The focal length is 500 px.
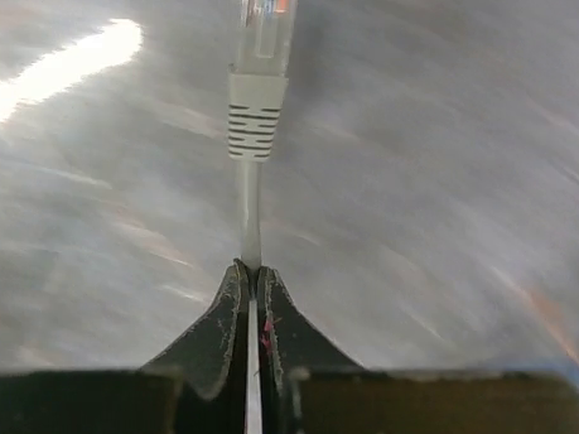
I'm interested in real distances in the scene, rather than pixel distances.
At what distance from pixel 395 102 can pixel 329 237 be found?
0.050m

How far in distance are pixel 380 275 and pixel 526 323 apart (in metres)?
0.072

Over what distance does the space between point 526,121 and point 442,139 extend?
1.06 inches

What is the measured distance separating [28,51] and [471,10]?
11.9 cm

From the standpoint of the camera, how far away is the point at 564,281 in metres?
0.197

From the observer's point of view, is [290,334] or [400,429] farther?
[290,334]

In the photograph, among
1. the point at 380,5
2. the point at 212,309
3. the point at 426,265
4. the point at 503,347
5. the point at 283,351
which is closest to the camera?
the point at 283,351

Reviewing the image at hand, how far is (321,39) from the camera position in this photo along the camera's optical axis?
13.4 centimetres

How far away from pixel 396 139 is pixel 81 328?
5.10 inches

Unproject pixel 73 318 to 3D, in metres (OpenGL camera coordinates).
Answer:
(-0.078, -0.037, -0.175)

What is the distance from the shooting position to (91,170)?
14.5 cm

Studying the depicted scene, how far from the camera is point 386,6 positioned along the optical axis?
0.132 meters

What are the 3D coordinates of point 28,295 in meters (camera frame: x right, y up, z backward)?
(-0.091, -0.028, -0.166)

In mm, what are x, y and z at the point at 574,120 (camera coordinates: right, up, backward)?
(90, 30, -159)

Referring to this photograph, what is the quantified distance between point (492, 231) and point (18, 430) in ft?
0.567

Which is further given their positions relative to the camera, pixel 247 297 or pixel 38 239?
pixel 38 239

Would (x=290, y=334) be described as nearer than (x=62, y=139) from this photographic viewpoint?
Yes

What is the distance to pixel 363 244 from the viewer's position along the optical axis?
0.570 ft

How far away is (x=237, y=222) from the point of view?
0.162m

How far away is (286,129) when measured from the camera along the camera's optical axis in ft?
0.481

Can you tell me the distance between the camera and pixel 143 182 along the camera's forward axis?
0.149m

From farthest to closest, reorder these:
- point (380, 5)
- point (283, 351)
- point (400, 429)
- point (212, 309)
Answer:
point (380, 5) → point (212, 309) → point (283, 351) → point (400, 429)

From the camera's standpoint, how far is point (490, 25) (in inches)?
5.46
